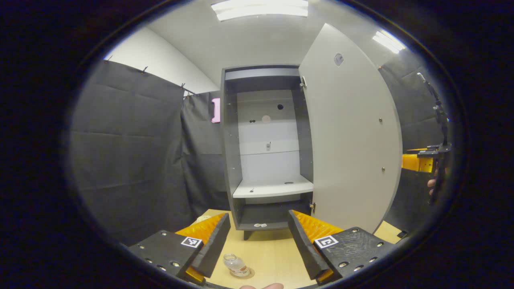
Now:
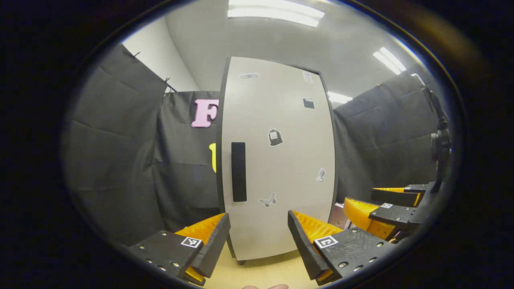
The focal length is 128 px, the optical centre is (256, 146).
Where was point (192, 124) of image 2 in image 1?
[212, 120]
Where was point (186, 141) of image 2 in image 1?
[209, 135]
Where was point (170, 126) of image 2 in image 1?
[193, 123]
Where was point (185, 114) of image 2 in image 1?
[205, 112]
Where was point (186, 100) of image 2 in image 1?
[204, 101]
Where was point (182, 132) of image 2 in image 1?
[204, 128]
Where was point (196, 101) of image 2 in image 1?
[213, 100]
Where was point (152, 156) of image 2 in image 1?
[180, 150]
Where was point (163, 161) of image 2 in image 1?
[190, 153]
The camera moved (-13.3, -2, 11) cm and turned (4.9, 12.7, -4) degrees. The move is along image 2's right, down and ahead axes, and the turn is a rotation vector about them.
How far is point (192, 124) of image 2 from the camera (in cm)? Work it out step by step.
In image 1: (212, 120)
Lens distortion: too large to triangulate
Depth: about 120.7 cm
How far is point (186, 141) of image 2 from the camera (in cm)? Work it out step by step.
In image 1: (209, 135)
Lens distortion: too large to triangulate
Depth: about 112.4 cm
